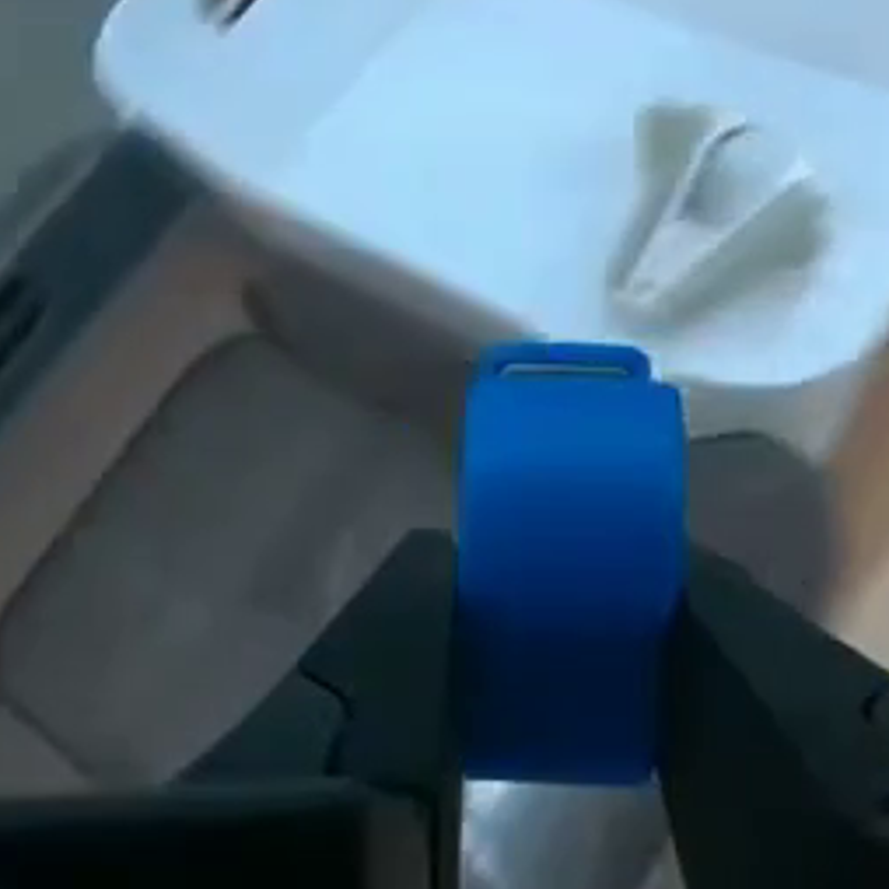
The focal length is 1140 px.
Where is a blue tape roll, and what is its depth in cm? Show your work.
Pixel: (572, 467)
Edges: (461, 561), (685, 566)
Size in the image = √((685 - 461)² + (566 - 561)²) = 224 px
Physical size ≈ 1.8 cm
Distance = focal length × physical size / size in the image = 1140 × 1.8 / 224 = 9.2 cm
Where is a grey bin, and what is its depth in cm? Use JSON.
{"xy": [57, 600], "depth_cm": 29.4}
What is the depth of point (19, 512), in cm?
29.1
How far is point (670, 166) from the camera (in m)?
0.282
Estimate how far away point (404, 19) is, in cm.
34.9
